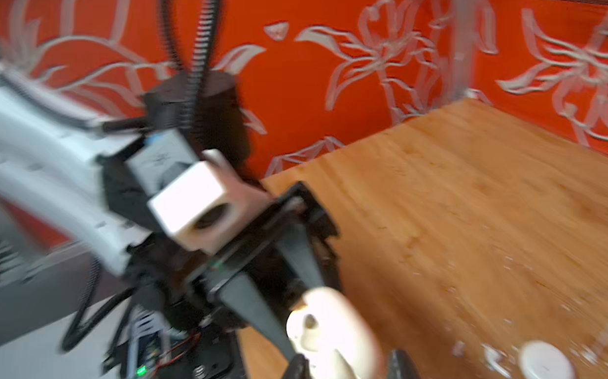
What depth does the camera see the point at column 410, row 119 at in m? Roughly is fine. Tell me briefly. 0.89 m, roughly.
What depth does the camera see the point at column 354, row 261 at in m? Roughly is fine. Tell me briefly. 0.51 m, roughly.
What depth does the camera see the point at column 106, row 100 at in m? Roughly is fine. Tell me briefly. 0.62 m, roughly.
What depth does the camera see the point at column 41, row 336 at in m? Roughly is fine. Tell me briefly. 0.53 m, roughly.
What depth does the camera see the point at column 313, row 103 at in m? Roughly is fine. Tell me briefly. 0.76 m, roughly.
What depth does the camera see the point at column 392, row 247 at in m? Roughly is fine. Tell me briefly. 0.51 m, roughly.
